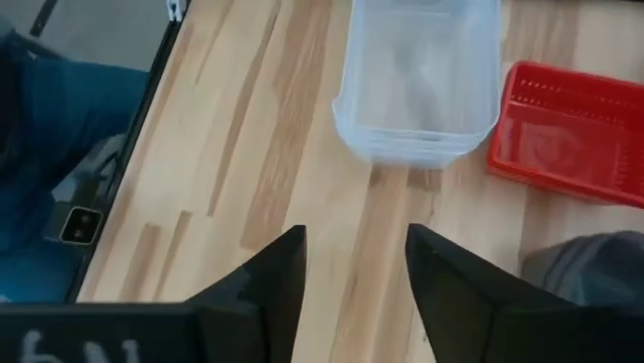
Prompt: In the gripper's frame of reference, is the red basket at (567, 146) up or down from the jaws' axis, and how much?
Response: Down 1.4 in.

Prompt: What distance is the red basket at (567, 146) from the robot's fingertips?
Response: ~14.8 in.

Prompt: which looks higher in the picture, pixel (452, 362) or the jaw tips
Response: The jaw tips.

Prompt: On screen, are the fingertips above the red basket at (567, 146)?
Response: No.

